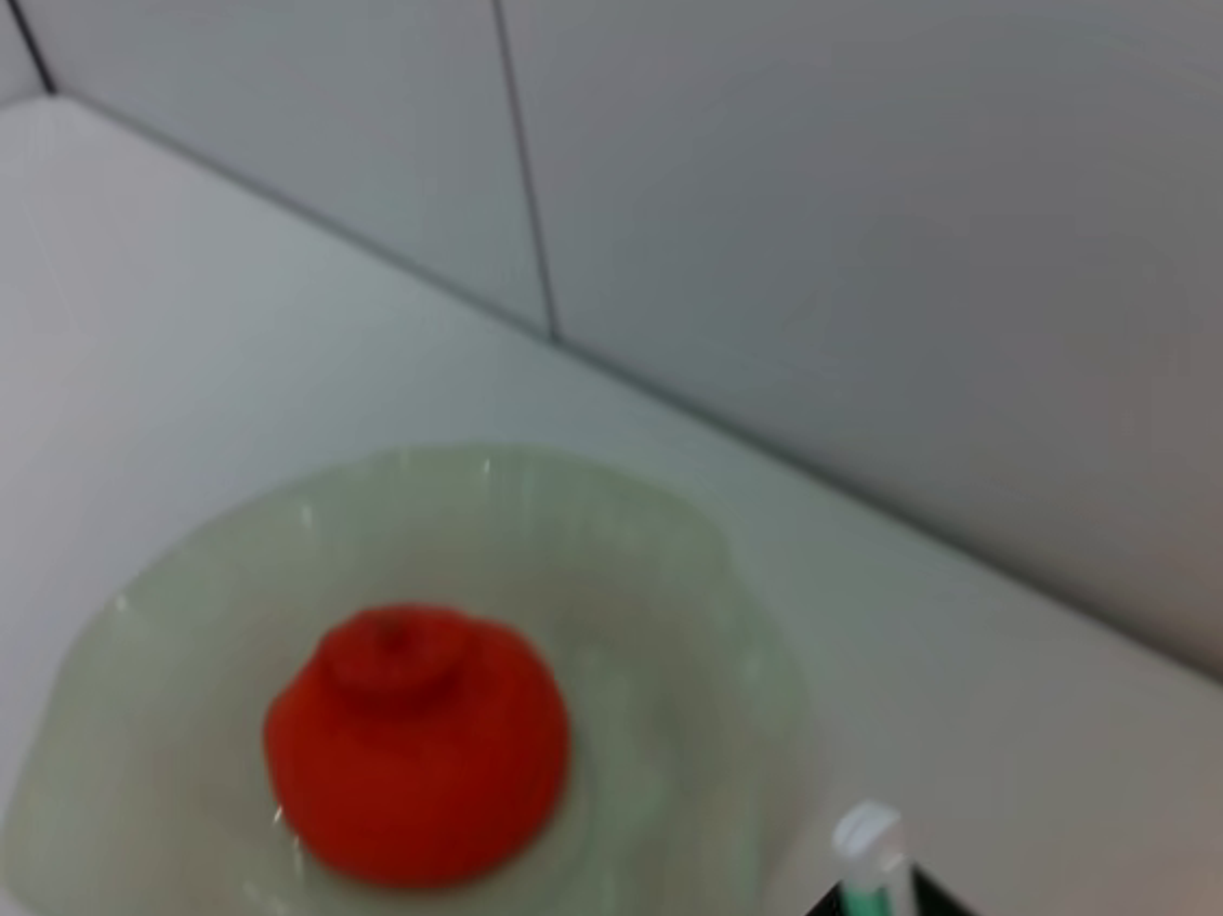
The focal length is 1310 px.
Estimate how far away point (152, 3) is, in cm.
62.2
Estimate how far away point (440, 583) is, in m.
0.443
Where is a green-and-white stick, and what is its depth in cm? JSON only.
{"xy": [873, 873], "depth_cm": 25.8}
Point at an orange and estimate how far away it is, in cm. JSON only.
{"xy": [418, 743], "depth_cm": 36.4}
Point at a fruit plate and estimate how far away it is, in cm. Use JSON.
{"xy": [650, 529], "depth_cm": 42.6}
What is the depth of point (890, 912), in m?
0.261
